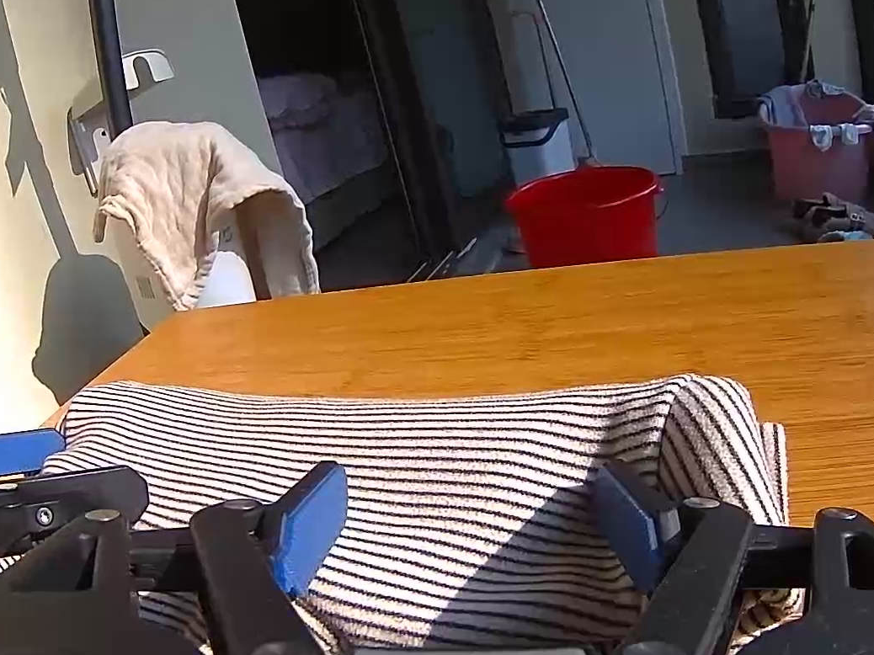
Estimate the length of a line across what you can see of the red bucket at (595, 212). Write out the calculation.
Actual size ~ 28.8 cm
Edge pixels: (517, 222), (653, 208)
Apparent size = sqrt((653 - 517)**2 + (222 - 208)**2) = 137 px
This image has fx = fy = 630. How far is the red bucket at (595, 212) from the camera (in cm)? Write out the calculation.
Distance from the camera = focal length * actual size / apparent size = 630 * 28.8 / 137 = 132.4 cm
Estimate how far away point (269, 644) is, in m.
0.057
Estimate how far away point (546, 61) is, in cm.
235.5
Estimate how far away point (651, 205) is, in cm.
124.0
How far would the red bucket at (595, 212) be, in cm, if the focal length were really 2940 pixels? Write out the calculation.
Distance from the camera = focal length * actual size / apparent size = 2940 * 28.8 / 137 = 618.0 cm
